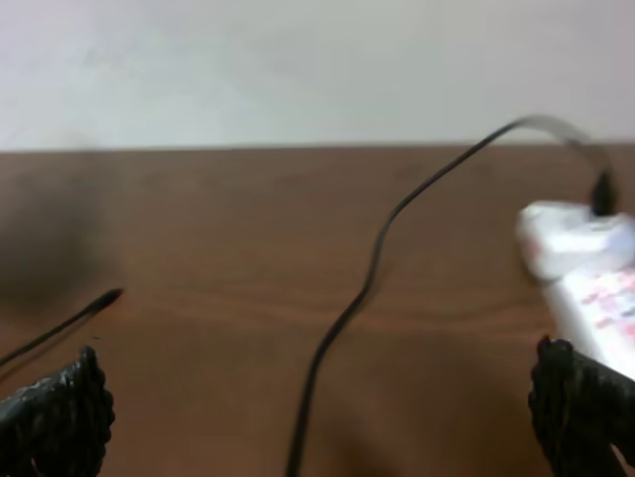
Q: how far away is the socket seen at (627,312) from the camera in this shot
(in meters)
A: around 0.27 meters
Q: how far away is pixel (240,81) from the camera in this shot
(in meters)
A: around 0.58 meters
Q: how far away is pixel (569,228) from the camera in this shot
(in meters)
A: around 0.30 meters
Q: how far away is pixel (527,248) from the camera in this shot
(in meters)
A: around 0.33 meters
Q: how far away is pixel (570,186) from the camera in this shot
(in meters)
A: around 0.46 meters
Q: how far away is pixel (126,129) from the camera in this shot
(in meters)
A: around 0.64 meters
